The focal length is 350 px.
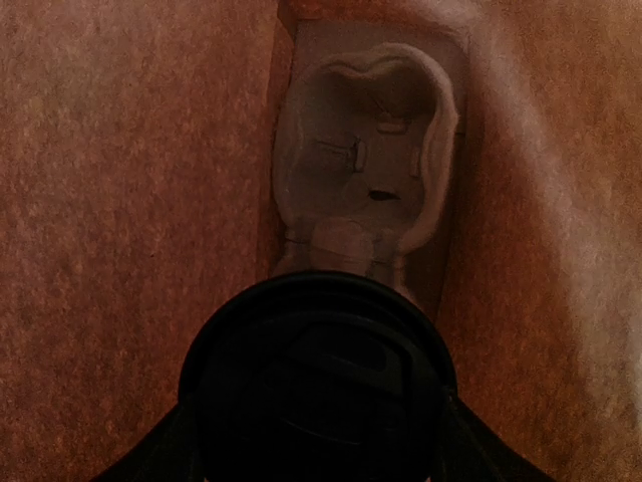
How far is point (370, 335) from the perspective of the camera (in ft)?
0.278

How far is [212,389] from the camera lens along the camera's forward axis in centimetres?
8.1

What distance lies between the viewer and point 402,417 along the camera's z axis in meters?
0.079

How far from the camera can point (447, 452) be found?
6.7cm

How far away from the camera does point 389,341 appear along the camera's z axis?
8.5 centimetres

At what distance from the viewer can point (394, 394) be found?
0.081 meters

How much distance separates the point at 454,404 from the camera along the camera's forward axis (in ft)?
0.252

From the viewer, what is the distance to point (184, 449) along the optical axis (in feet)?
0.216

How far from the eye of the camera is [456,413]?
0.073 meters
